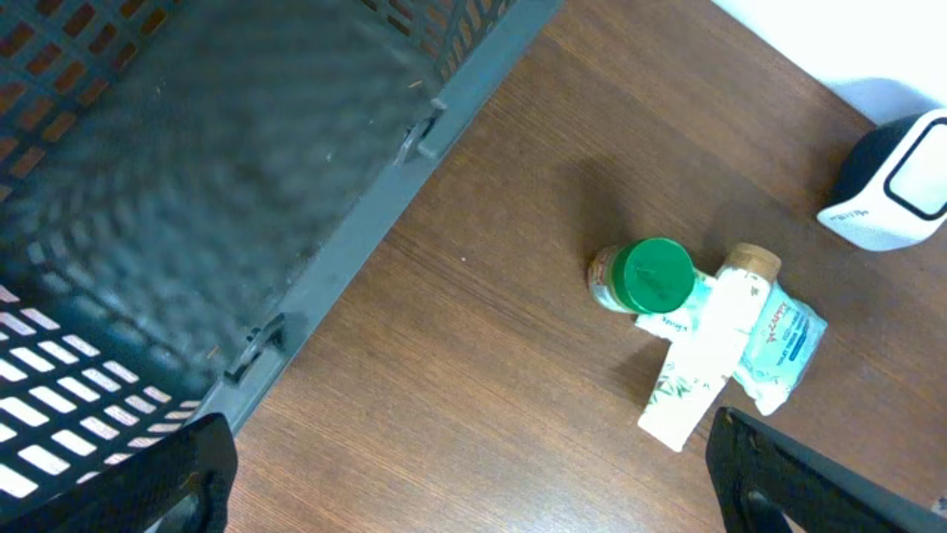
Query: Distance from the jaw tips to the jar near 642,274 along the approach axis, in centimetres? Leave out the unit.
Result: 29.1
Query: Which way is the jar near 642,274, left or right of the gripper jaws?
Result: right
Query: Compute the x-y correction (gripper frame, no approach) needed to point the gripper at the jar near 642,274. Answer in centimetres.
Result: 14.1 to the right; 11.2 down
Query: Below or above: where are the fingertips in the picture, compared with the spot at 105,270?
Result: below
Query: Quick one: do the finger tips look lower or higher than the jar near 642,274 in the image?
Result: lower
